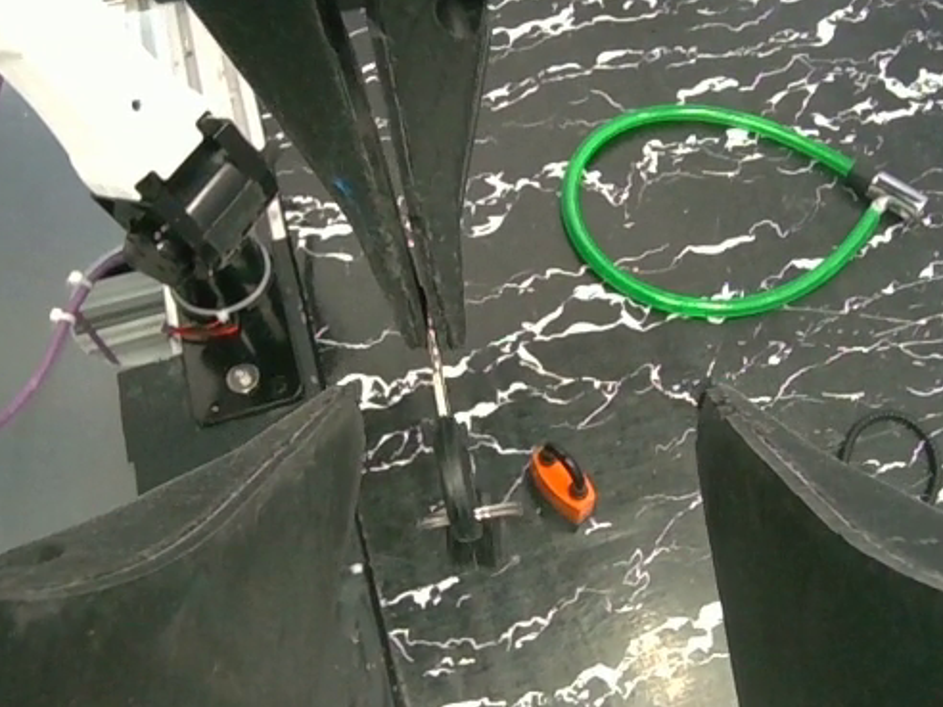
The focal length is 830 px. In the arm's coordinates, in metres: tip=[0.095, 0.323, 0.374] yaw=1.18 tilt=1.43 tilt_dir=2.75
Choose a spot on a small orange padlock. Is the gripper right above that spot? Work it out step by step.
Small orange padlock: at (560, 483)
Going straight down, the gripper lands at: (507, 673)
Error right in the image ≈ 0.030 m
Error up in the image ≈ 0.091 m
Image right, in the arm's axes = (cos(yaw), sin(yaw)) = (cos(1.18), sin(1.18)) = (0.381, 0.925)
Image up, in the arm's axes = (-sin(yaw), cos(yaw)) = (-0.925, 0.381)
Move = error right · image right + error up · image up = 0.030 · (0.381, 0.925) + 0.091 · (-0.925, 0.381) = (-0.073, 0.062) m
Target = tip + move = (0.095, 0.323) + (-0.073, 0.062) = (0.022, 0.385) m
Length of the move = √((-0.073)² + 0.062²) = 0.096 m
Lined up (within 0.02 m)? 0.096 ≥ 0.02, so no
